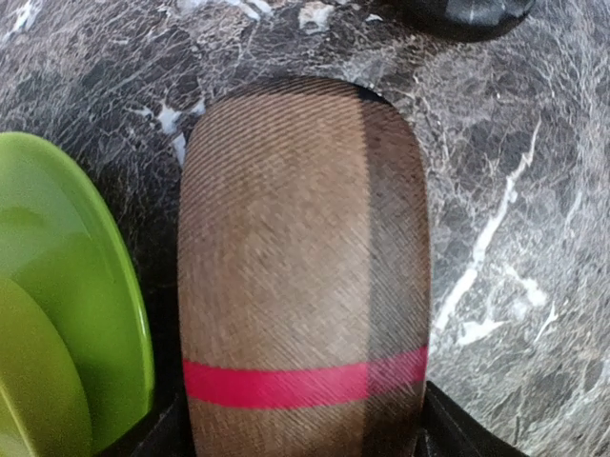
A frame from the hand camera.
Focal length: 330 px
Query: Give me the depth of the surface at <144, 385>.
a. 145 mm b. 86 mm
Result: b. 86 mm
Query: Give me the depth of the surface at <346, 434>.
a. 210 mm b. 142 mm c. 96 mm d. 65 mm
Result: d. 65 mm
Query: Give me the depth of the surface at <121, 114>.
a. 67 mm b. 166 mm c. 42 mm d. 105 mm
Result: d. 105 mm
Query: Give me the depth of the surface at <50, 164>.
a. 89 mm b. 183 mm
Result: a. 89 mm
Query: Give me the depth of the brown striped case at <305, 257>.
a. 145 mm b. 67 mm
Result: b. 67 mm
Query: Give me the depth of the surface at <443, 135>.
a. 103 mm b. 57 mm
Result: a. 103 mm
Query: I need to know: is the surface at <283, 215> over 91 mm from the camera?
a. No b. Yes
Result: a. No
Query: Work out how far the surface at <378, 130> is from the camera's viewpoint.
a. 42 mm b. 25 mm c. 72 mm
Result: c. 72 mm
